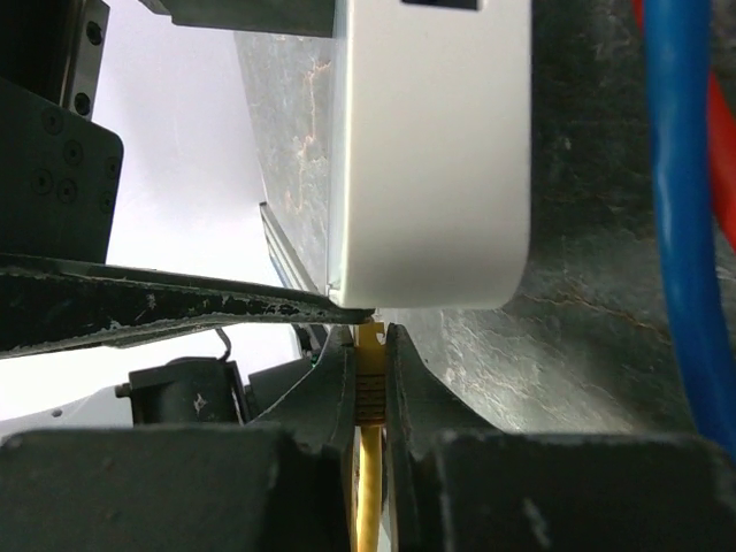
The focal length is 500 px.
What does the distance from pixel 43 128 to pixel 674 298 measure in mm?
135

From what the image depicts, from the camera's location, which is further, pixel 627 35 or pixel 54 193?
pixel 54 193

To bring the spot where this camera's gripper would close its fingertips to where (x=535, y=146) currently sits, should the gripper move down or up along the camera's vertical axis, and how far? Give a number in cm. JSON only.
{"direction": "up", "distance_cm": 4.5}

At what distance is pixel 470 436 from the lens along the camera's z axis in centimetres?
3.3

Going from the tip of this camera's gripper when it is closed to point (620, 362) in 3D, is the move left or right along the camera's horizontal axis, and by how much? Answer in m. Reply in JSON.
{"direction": "right", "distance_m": 0.047}

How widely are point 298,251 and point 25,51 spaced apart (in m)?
0.305

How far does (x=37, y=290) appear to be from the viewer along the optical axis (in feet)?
0.282

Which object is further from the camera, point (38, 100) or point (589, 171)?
point (38, 100)

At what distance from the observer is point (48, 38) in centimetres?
13.3

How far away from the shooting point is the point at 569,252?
0.333 ft

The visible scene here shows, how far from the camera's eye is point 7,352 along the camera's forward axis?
0.085 metres

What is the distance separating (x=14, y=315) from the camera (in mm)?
84

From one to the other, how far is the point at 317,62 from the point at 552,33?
0.167 metres

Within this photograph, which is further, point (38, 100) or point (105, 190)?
point (105, 190)

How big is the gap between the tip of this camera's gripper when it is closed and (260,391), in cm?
23.9

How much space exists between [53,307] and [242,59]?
432mm

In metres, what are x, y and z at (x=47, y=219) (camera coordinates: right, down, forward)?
(-0.079, -0.014, 0.124)

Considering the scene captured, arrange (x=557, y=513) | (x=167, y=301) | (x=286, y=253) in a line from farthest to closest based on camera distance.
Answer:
1. (x=286, y=253)
2. (x=167, y=301)
3. (x=557, y=513)

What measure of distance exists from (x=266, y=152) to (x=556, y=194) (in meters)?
0.401

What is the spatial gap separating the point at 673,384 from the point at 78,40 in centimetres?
16.2

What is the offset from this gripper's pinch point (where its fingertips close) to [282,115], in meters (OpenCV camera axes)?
(-0.062, -0.130, 0.201)

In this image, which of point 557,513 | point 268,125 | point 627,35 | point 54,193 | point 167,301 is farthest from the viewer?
point 268,125

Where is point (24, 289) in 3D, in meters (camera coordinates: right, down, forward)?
(-0.058, 0.002, 0.085)

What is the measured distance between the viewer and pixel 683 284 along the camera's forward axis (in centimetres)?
5.8

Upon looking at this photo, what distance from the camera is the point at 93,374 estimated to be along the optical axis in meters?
0.641

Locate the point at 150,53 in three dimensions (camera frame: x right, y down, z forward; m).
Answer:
(-0.223, -0.228, 0.511)

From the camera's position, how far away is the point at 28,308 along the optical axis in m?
0.085
